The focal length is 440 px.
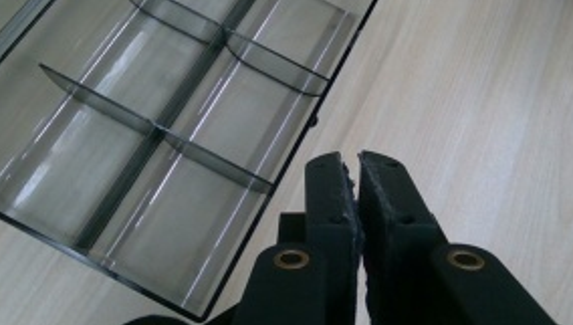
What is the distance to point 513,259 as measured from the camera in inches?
8.71

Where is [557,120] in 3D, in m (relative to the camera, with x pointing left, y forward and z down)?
(-0.162, 0.251, -0.025)

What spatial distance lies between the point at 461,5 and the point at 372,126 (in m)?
0.11

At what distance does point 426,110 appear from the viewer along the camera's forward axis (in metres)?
0.24

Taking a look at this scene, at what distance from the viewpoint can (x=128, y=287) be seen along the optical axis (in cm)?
18.7

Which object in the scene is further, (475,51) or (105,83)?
(475,51)

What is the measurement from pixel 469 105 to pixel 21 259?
0.24 metres

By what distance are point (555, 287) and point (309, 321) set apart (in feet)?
0.71

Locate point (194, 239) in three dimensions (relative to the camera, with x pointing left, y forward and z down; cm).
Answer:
(4.3, 21.0, 3.6)

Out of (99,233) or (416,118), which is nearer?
(99,233)

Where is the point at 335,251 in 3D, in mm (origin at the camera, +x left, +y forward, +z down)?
(-9, 79, 16)

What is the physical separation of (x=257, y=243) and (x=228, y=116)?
0.07 meters

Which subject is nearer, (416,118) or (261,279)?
(261,279)

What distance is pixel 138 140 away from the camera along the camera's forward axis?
8.76 inches

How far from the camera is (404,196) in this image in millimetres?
86

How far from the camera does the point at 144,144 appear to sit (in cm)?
22.2

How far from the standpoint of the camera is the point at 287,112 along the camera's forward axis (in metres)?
0.23

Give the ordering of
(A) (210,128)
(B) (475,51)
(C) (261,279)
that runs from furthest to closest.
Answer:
(B) (475,51), (A) (210,128), (C) (261,279)

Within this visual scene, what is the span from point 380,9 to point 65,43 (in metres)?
0.18

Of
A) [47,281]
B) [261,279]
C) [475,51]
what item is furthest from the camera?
[475,51]

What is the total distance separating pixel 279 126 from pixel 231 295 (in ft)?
0.29

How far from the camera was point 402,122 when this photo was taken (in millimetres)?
241

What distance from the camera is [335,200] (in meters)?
0.09
